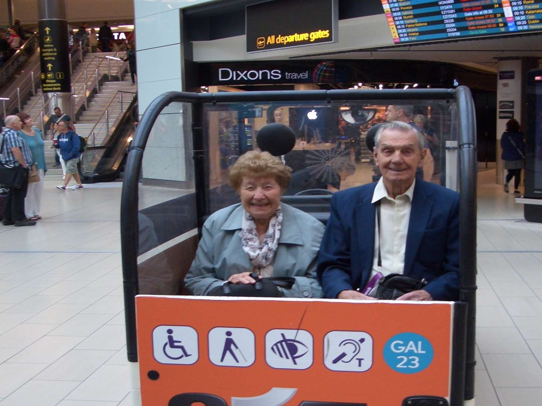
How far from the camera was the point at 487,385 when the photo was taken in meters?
3.47

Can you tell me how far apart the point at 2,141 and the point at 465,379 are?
7.90 metres

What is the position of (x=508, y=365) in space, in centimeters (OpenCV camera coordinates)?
(143, 98, 375)

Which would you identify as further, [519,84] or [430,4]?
[519,84]

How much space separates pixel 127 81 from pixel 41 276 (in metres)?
15.9

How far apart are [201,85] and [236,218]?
9925 millimetres

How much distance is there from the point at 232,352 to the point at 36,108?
19337 mm

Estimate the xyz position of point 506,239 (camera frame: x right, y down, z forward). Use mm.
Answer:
(2826, 435, 7452)

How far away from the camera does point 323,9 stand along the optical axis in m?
9.43

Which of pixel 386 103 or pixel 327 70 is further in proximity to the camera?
pixel 327 70

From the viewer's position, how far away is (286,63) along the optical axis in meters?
12.7

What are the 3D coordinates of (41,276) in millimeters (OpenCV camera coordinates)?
(-2270, 723, 6231)

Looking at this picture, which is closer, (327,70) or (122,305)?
(122,305)

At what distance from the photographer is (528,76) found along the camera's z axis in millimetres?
8273

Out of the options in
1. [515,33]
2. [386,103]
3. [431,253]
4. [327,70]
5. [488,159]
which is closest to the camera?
[431,253]

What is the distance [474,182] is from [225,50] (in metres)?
9.95

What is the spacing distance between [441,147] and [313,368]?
1412 millimetres

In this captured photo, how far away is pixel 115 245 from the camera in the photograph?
25.3 ft

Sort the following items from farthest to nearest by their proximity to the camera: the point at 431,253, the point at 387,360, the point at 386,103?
1. the point at 386,103
2. the point at 431,253
3. the point at 387,360

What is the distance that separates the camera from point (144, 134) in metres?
2.48

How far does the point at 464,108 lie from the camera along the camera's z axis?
2.35 metres

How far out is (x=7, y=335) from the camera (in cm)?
449

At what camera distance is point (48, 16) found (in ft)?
55.4
